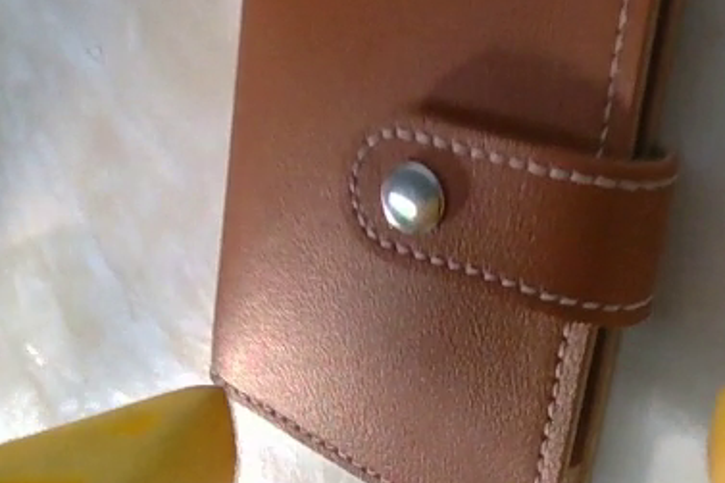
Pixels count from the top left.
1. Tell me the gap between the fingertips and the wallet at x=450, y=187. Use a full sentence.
Measured from the fingertips, the wallet at x=450, y=187 is 3.0cm away.
